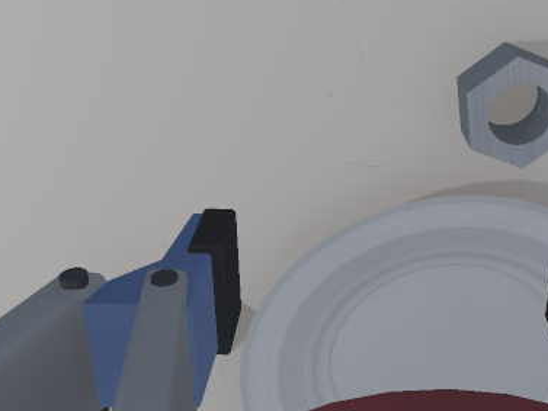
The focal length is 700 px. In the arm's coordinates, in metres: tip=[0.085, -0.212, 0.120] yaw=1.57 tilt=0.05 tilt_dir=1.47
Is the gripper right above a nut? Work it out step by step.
Nut: at (531, 128)
Spot straight below the gripper: (360, 73)
Offset right in the image ~ 0.066 m
Offset up in the image ~ -0.017 m
Image right, in the arm's axes = (cos(yaw), sin(yaw)) = (cos(1.57), sin(1.57)) = (0.001, 1.000)
Image up, in the arm's axes = (-sin(yaw), cos(yaw)) = (-1.000, 0.001)
Move = offset right * image right + offset up * image up = 0.066 * (0.001, 1.000) + (-0.017) * (-1.000, 0.001) = (0.017, 0.066) m
Goal = tip + move = (0.085, -0.212) + (0.017, 0.066) = (0.102, -0.146) m
Length of the move = sqrt(0.017**2 + 0.066**2) = 0.068 m
Lined up (within 0.02 m)? 0.068 >= 0.02, so no
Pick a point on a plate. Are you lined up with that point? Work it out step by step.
Plate: at (414, 311)
Spot straight below the gripper: (360, 73)
Offset right in the image ~ 0.027 m
Offset up in the image ~ -0.109 m
Image right, in the arm's axes = (cos(yaw), sin(yaw)) = (cos(1.57), sin(1.57)) = (0.001, 1.000)
Image up, in the arm's axes = (-sin(yaw), cos(yaw)) = (-1.000, 0.001)
Move = offset right * image right + offset up * image up = 0.027 * (0.001, 1.000) + (-0.109) * (-1.000, 0.001) = (0.109, 0.027) m
Goal = tip + move = (0.085, -0.212) + (0.109, 0.027) = (0.194, -0.185) m
Length of the move = sqrt(0.109**2 + 0.027**2) = 0.112 m
Lined up (within 0.02 m)? 0.112 >= 0.02, so no
